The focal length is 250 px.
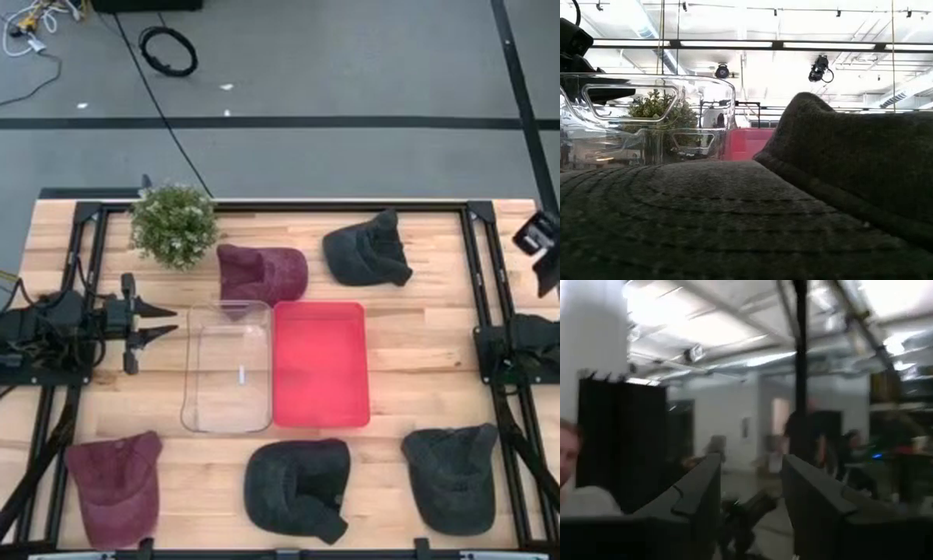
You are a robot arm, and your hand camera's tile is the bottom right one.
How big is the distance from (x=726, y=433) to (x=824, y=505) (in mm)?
4346

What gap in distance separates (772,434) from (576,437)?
12.722 ft

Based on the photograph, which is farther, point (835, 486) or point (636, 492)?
point (636, 492)

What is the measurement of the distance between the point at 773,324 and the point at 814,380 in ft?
3.97

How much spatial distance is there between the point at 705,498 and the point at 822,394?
426.4 cm

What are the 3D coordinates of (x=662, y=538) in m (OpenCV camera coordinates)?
(-0.012, 0.017, 0.035)

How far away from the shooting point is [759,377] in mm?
4503

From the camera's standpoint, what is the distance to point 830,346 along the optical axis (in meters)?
4.15

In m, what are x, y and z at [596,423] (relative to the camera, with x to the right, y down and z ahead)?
(-0.990, 0.023, 1.588)

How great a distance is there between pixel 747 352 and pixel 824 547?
14.599ft

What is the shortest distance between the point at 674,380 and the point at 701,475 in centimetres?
456.4

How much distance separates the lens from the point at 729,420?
14.509ft

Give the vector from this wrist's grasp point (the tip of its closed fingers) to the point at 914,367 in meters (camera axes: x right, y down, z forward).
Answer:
(2.542, -0.817, 3.832)

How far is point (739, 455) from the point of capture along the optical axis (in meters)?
4.37

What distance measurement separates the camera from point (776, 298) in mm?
3043

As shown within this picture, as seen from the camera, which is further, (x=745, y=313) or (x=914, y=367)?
(x=914, y=367)

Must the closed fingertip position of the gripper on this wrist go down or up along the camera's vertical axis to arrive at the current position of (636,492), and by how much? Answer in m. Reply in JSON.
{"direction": "down", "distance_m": 0.486}

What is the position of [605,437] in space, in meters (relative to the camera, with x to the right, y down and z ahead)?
(-0.942, 0.117, 1.615)

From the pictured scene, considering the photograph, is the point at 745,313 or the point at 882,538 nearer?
the point at 882,538

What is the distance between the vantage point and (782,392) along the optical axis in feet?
14.85

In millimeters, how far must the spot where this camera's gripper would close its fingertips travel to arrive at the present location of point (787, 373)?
4580

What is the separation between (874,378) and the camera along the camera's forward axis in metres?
4.02

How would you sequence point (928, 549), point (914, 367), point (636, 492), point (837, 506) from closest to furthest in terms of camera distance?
1. point (928, 549)
2. point (837, 506)
3. point (636, 492)
4. point (914, 367)

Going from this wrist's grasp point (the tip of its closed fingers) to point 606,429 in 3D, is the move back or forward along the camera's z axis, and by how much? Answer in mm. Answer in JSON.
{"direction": "forward", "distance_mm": 1518}

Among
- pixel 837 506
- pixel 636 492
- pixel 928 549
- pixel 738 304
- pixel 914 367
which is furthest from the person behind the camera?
pixel 914 367

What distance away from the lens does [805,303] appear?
2.766 feet

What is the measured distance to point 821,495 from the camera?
7.2 cm
